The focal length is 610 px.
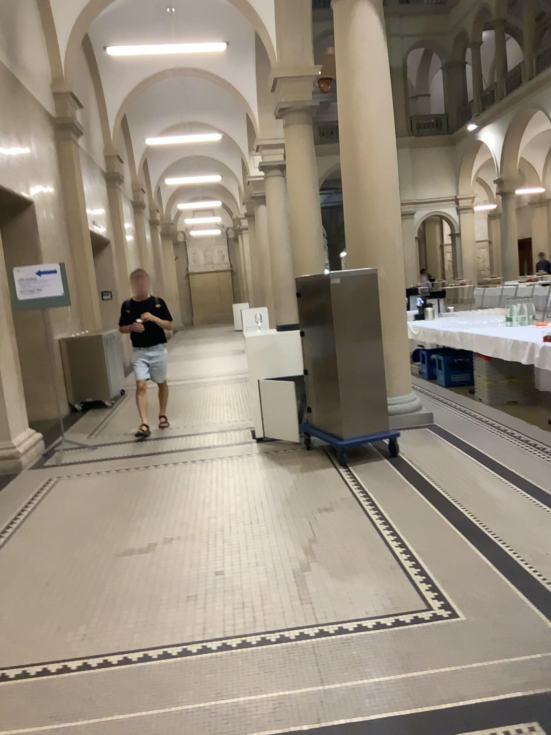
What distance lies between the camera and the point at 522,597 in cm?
260

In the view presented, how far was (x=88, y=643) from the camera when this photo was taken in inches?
100

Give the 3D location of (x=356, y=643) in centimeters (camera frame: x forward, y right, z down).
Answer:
(238, 31, 109)

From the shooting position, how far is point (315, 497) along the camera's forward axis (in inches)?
161

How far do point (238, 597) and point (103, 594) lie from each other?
68cm

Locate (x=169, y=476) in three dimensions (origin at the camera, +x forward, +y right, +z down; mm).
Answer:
(4809, -852, 883)

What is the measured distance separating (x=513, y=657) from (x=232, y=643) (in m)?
1.07

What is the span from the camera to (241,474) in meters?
4.74

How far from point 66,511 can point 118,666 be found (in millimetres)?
1998

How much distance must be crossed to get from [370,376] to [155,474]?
1904 millimetres

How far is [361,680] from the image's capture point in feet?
7.06

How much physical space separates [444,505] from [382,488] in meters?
0.53

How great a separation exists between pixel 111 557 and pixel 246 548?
759mm

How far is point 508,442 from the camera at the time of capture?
4.79 meters

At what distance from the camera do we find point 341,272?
4.67 meters

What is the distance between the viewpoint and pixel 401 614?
2545 mm

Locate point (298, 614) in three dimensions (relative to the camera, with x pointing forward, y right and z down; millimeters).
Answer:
(2617, 94, 1076)

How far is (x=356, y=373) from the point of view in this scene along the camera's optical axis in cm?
474
